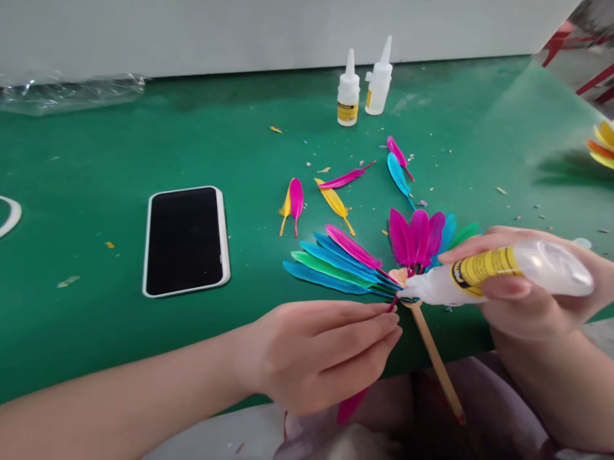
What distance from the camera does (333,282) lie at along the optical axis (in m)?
0.191

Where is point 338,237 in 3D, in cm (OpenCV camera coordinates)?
(3.4, 1.0, 20.6)

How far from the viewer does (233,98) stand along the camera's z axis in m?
0.361

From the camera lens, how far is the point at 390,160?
10.18 inches

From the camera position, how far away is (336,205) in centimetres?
24.2

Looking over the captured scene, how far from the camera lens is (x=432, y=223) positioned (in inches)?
7.62

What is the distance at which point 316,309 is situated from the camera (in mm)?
129

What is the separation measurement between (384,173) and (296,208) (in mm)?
133

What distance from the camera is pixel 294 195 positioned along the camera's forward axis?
254 millimetres

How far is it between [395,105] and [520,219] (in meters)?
0.302

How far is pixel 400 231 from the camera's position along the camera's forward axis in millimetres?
202

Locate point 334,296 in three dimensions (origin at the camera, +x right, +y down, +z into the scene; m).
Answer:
(0.028, 0.088, 0.200)

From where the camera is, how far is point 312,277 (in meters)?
0.194

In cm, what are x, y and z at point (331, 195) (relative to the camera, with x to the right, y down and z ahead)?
(3.2, -5.6, 24.9)

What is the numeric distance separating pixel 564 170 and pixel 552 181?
0.037 m
